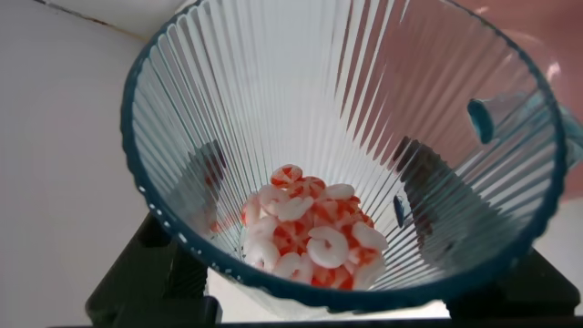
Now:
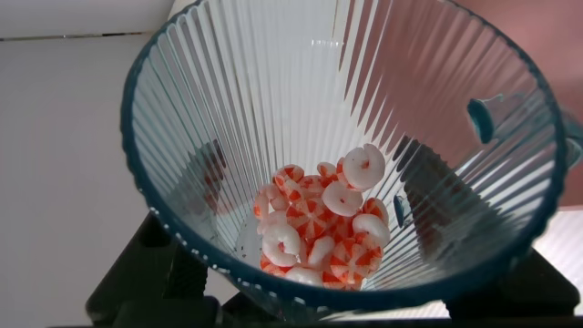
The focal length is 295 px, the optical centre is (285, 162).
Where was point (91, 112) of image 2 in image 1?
[48, 79]
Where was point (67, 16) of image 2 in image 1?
out of view
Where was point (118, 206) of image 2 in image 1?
[41, 183]
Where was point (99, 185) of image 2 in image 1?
[26, 153]
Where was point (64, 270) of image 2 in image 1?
out of view
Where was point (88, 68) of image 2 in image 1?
[62, 40]
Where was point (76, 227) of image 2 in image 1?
out of view
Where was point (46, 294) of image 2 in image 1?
out of view
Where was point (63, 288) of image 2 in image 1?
out of view
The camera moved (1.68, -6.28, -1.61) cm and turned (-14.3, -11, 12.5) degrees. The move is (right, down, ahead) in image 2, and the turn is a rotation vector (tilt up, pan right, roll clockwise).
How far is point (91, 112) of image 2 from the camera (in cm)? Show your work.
Same point in image 1: (48, 79)
Lens distortion: small
With the camera's turn undone = (48, 79) rotated by (14.3, 11, -12.5) degrees = (97, 57)
Parallax in y = 57 − 112 = -55 px
Pixels from centre = 57 − 162 = -105 px
Depth = (focal length × move down − pixels from centre × move ahead) ÷ parallax = (295 × (-6.28) − (-105) × (-1.61)) ÷ (-55) = (-1852.6 − 169.05) ÷ (-55) = -2021.65 ÷ (-55) = 36.8 cm
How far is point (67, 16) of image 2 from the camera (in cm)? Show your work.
Same point in image 1: out of view, so can't triangulate
Depth ≈ 35.3 cm
